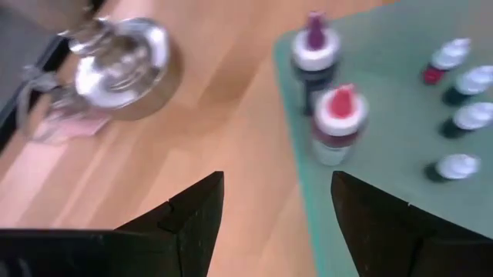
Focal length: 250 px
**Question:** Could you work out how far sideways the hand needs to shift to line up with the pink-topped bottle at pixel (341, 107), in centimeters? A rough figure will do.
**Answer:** For the pink-topped bottle at pixel (341, 107): 4 cm to the right.

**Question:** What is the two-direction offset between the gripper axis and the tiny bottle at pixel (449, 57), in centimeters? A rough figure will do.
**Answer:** In the gripper's frame, pointing the fingers straight at the tiny bottle at pixel (449, 57) calls for a shift of 16 cm to the right and 5 cm up.

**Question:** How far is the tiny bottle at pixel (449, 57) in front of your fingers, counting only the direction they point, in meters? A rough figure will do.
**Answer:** It's 0.12 m.

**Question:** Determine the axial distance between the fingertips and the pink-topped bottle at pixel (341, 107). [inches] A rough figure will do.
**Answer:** Around 2 in to go.

